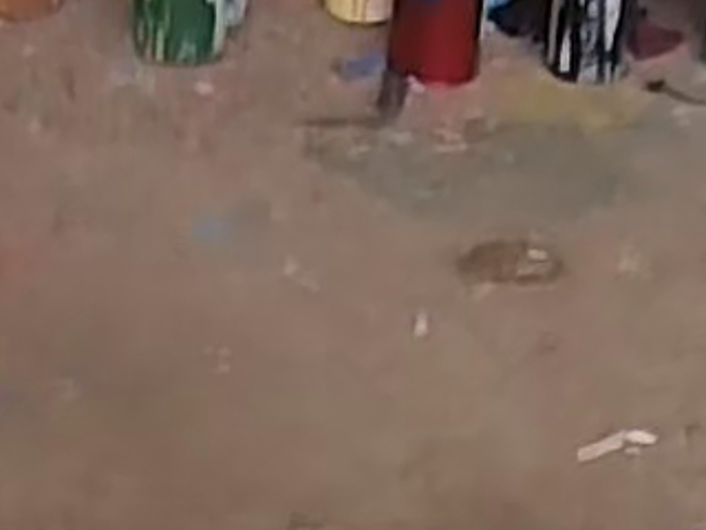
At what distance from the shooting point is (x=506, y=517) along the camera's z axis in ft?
3.801

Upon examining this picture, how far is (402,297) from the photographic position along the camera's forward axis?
4.547 feet

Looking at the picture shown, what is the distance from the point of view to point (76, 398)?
49.13 inches

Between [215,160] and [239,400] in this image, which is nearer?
[239,400]

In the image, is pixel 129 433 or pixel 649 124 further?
pixel 649 124

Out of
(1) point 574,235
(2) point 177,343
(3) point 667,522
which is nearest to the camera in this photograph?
(3) point 667,522

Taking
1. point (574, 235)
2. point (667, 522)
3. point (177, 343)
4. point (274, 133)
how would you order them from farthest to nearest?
point (274, 133), point (574, 235), point (177, 343), point (667, 522)

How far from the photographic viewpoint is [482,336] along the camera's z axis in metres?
1.345

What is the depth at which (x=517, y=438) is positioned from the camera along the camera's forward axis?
4.046 feet

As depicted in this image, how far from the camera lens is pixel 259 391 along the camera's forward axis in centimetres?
125.3

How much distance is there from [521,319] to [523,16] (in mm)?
627

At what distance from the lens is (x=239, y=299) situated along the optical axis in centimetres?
136.9

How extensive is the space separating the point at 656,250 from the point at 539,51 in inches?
16.68

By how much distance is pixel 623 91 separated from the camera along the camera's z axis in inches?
69.00

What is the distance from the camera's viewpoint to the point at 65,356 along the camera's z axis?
1294mm

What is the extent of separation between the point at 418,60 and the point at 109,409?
2.256 ft

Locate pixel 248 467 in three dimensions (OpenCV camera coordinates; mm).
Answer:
(-79, 153, 1183)

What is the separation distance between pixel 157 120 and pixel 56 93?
126 mm

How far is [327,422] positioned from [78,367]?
0.212m

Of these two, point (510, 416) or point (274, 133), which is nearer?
point (510, 416)

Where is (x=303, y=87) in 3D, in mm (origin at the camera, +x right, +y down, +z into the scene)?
(-54, -195, 1752)

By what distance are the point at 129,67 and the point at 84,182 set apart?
0.880ft

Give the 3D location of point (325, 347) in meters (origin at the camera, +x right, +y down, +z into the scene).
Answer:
(-0.023, 0.069, 1.314)
